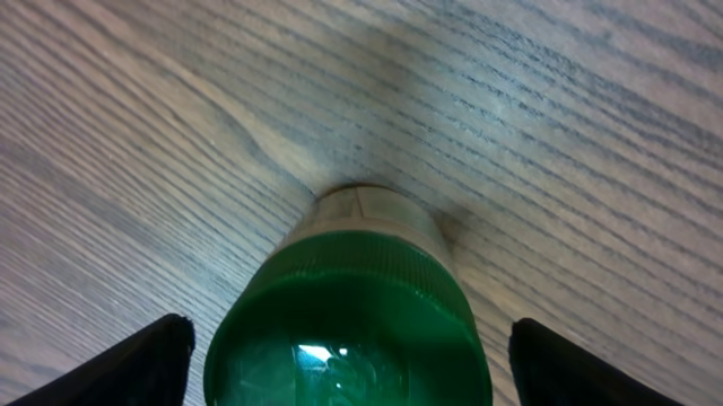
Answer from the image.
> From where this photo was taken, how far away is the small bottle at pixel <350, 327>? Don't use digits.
Eight centimetres.
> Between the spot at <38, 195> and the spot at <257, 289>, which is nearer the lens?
The spot at <257, 289>.
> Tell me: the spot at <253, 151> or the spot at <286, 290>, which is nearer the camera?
The spot at <286, 290>.
